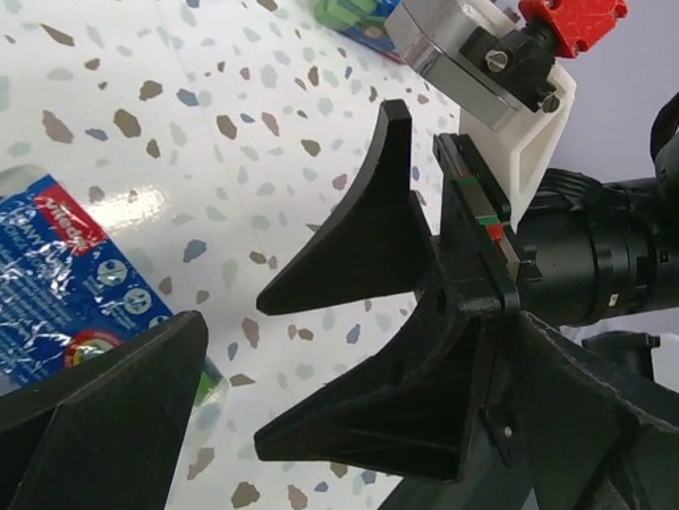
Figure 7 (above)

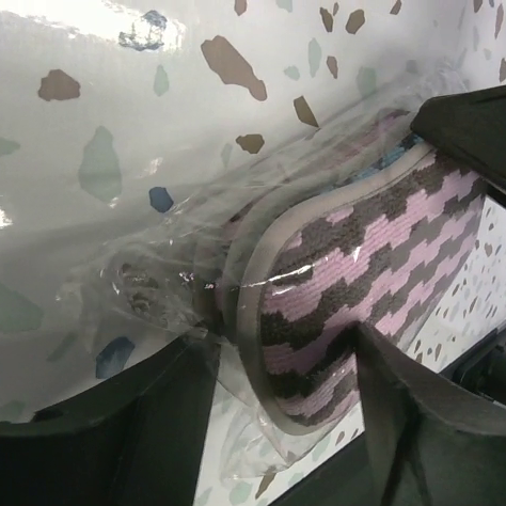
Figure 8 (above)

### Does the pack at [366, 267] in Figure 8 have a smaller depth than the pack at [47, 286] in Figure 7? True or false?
True.

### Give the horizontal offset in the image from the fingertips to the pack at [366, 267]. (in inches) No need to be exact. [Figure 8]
right: 1

